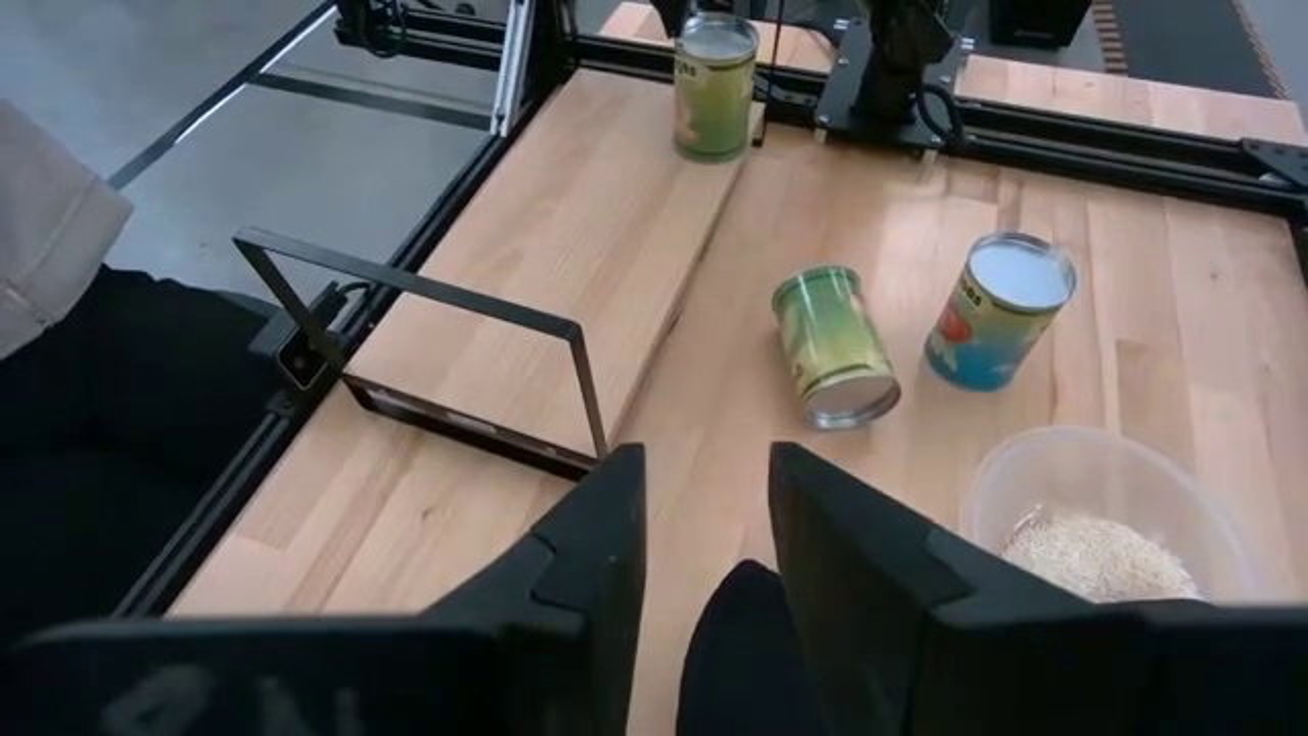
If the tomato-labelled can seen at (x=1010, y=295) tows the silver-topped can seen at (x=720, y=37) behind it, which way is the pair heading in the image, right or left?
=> right
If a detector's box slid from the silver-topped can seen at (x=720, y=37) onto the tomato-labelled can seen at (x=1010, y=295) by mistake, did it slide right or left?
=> right
